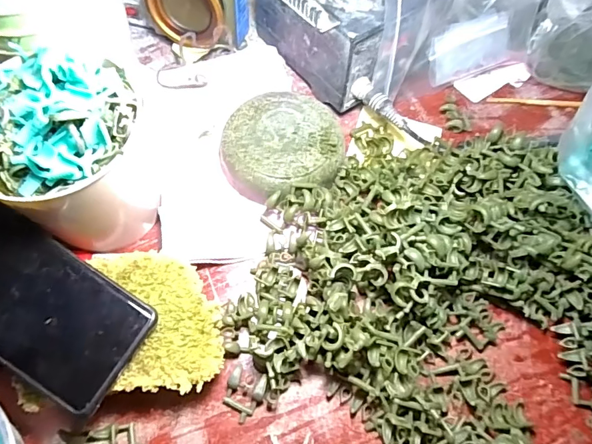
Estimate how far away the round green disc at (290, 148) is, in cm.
37.8
